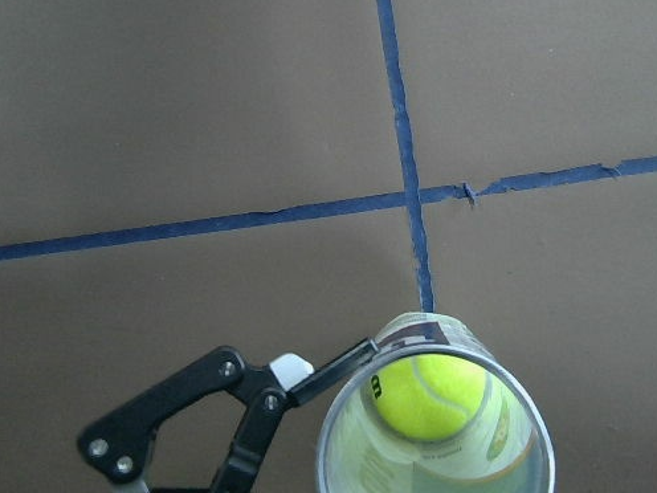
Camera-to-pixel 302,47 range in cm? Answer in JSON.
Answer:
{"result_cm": 41.9}
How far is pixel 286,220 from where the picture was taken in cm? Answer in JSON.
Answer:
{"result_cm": 41.8}
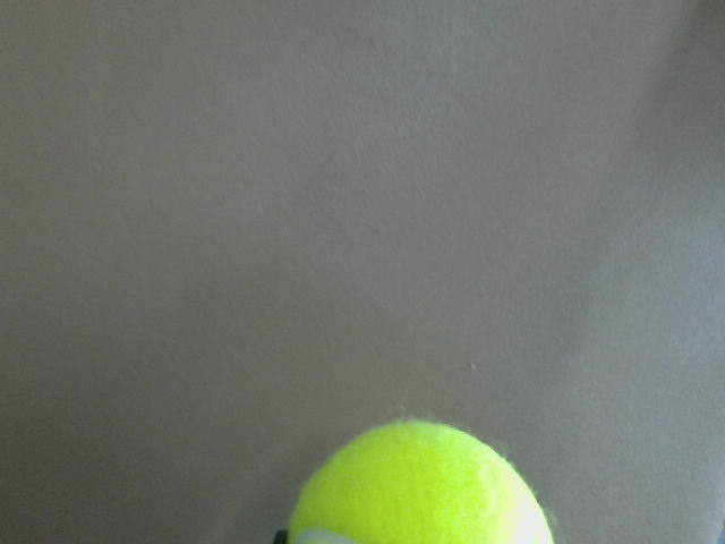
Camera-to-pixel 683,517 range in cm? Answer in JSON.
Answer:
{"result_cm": 21.2}
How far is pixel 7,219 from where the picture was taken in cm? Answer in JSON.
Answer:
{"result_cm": 17.1}
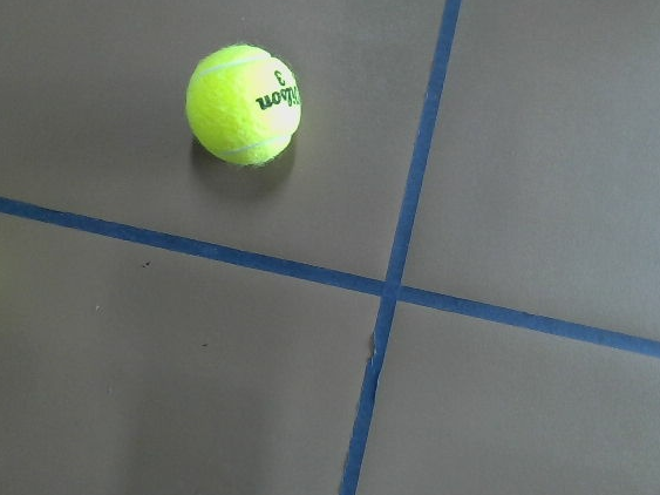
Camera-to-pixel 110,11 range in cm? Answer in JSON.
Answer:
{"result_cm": 36.6}
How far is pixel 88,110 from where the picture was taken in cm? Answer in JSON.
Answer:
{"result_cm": 36.0}
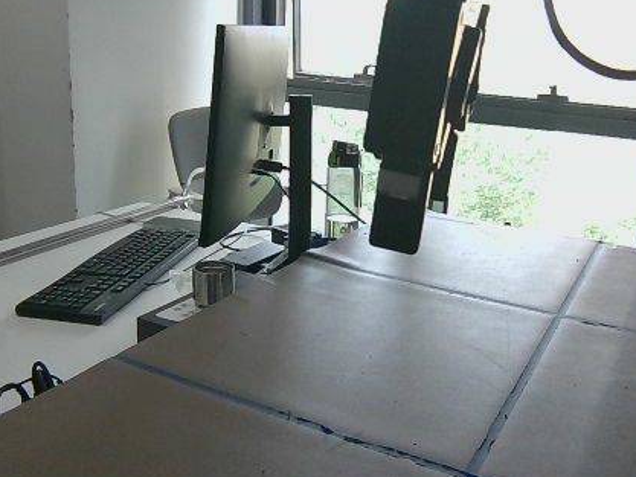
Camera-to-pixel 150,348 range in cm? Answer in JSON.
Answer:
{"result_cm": 80.7}
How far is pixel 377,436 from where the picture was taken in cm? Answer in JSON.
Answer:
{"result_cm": 65.1}
